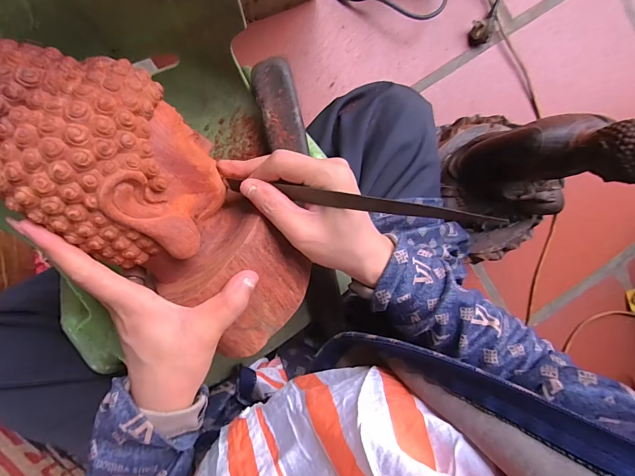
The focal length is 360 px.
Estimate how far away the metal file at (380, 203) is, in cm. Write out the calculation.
Edge pixels: (226, 178), (506, 223)
True span: about 19.2 cm
Span in pixels = sqrt((506 - 226)^2 + (223 - 178)^2) = 284 px
Distance from the camera = focal length * true span / span in pixels = 360 * 19.2 / 284 = 24.3 cm
